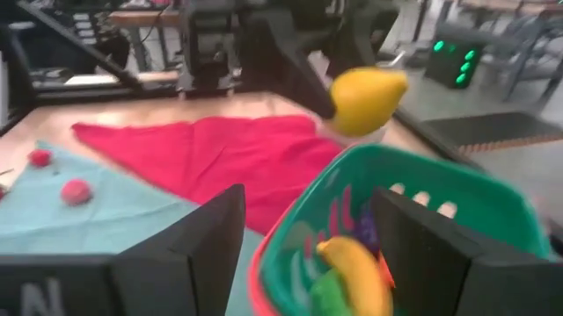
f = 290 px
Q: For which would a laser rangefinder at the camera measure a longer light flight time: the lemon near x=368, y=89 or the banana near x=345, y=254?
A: The banana.
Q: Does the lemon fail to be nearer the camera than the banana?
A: No.
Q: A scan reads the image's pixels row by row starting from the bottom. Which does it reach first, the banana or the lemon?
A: The banana.
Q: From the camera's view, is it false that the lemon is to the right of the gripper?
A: No.
